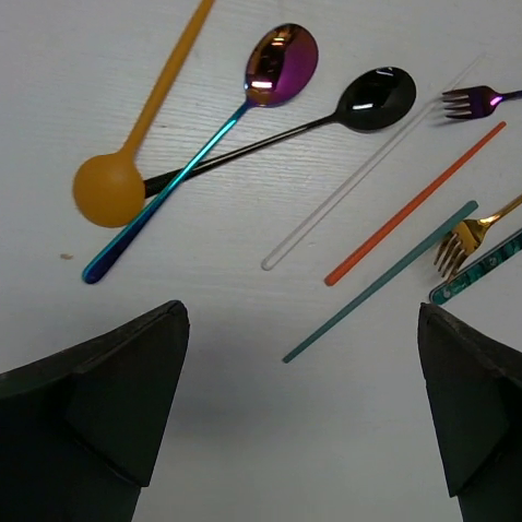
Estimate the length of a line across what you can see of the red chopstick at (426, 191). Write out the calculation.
Physical size: about 18.9 cm
Opposite edges: (326, 284), (502, 121)
Size in the image = sqrt((502 - 326)^2 + (284 - 121)^2) = 240 px
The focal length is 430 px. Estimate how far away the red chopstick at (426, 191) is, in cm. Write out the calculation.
Distance = focal length * physical size / size in the image = 430 * 18.9 / 240 = 33.9 cm
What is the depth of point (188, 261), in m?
0.284
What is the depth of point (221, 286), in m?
0.291
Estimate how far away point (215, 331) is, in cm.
29.3
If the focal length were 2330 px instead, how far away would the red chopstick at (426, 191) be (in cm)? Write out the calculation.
Distance = focal length * physical size / size in the image = 2330 * 18.9 / 240 = 183.5 cm
